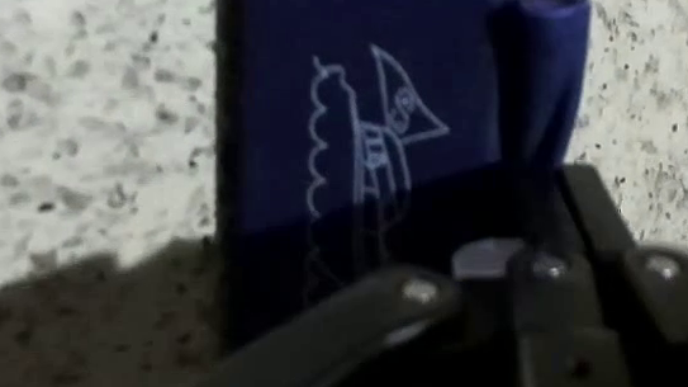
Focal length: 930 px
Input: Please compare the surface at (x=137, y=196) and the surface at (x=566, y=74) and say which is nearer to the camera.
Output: surface at (x=566, y=74)
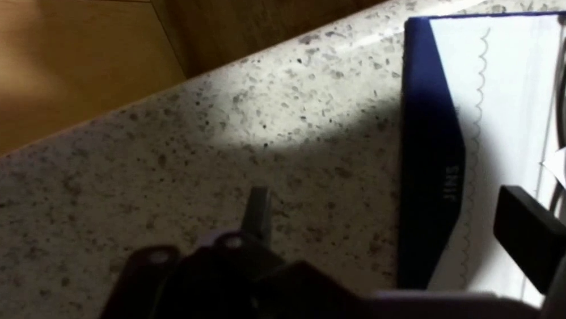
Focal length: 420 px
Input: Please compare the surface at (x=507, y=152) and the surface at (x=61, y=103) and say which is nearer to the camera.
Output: surface at (x=507, y=152)
